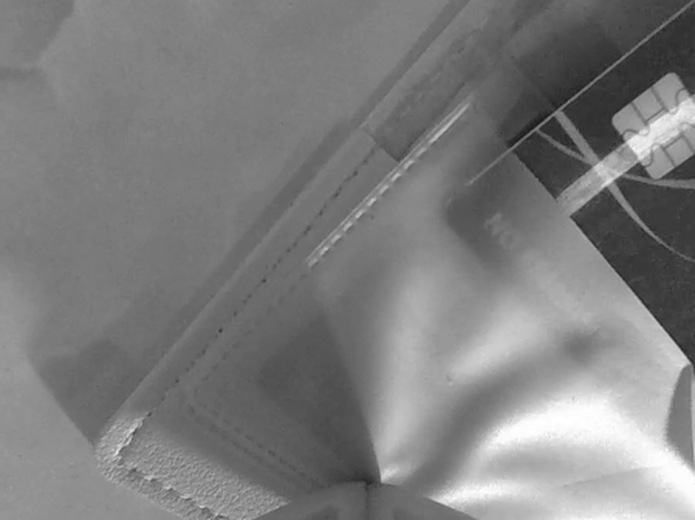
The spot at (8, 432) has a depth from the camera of 8.1 cm.
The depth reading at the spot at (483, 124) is 8.0 cm.
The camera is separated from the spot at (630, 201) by 8.1 cm.
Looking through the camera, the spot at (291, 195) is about 8.1 cm away.
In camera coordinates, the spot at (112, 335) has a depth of 8.0 cm.
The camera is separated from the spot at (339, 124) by 8.0 cm.
